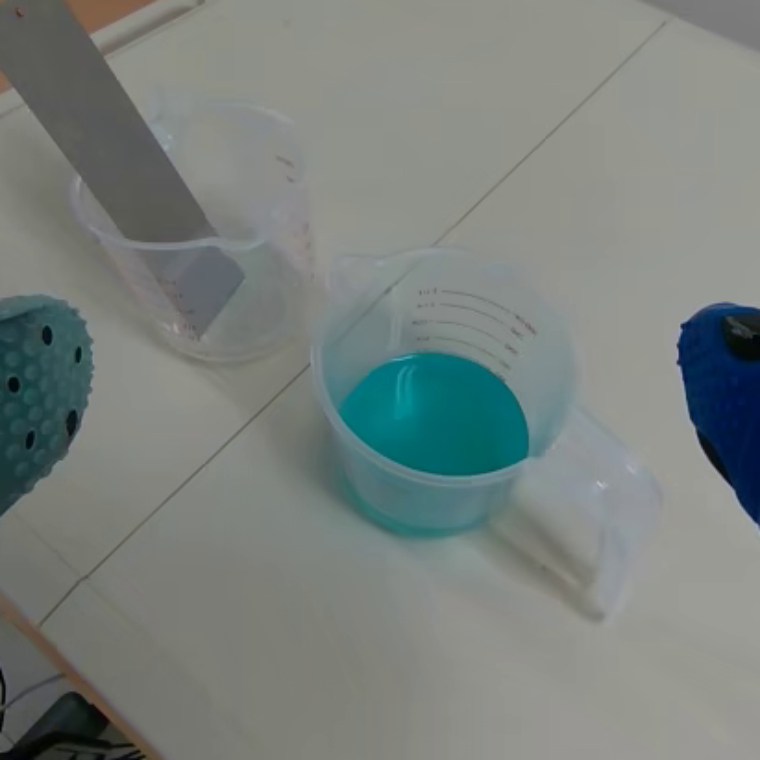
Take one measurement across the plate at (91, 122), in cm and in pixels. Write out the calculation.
Actual span ≈ 14.2 cm
Edges: (1, 1), (212, 319)
Apparent span = √((212 − 1)² + (319 − 1)²) = 382 px
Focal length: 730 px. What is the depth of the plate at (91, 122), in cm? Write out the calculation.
Depth = focal length × actual span ÷ apparent span = 730 × 14.2 ÷ 382 = 27.1 cm
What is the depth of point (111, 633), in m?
0.269
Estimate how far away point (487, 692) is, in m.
0.269
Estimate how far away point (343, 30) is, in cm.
50.2
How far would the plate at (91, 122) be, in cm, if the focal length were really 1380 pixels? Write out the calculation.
Depth = focal length × actual span ÷ apparent span = 1380 × 14.2 ÷ 382 = 51.3 cm
